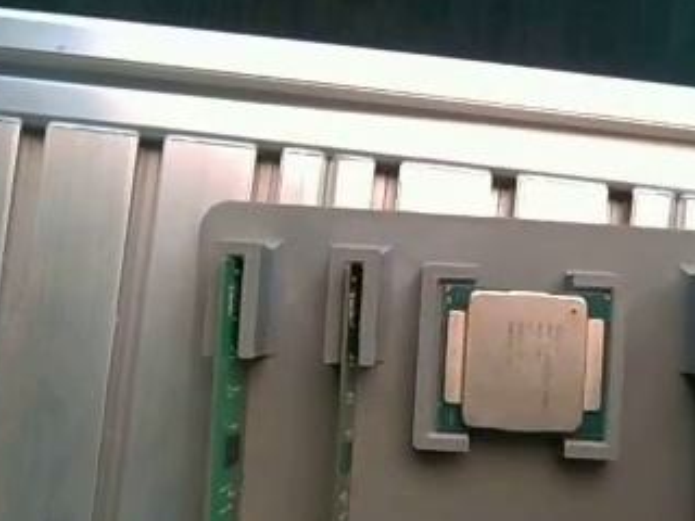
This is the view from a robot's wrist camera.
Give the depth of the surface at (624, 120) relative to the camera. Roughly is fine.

Around 29 centimeters.

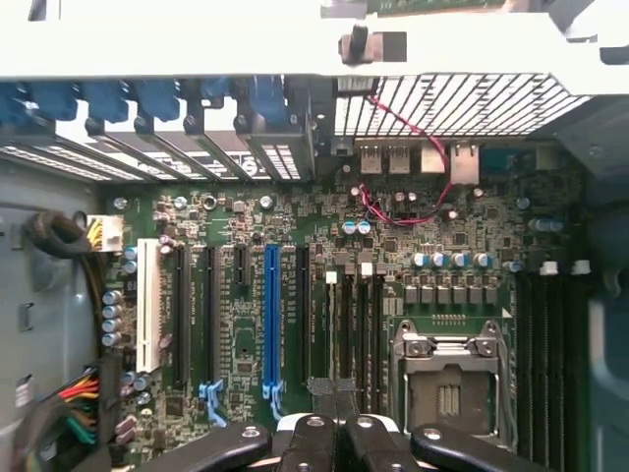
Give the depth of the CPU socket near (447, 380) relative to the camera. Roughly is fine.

Around 25 centimeters.

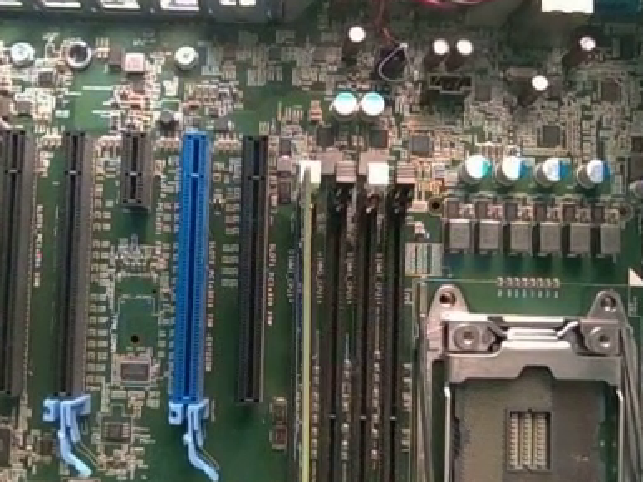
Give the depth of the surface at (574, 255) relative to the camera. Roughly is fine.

Around 23 centimeters.

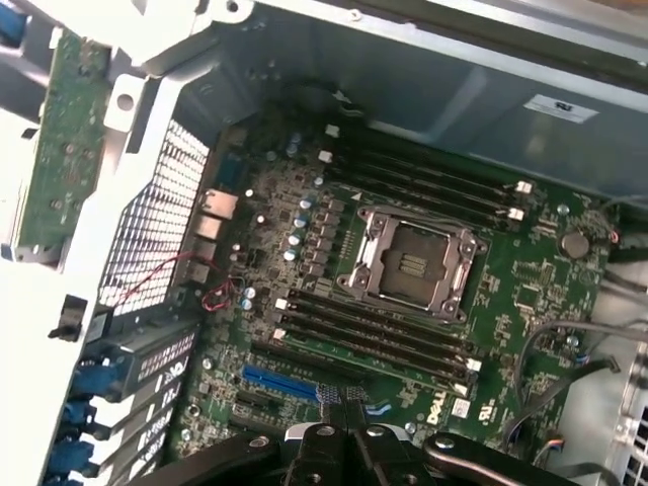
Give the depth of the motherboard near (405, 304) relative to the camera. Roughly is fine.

Around 30 centimeters.

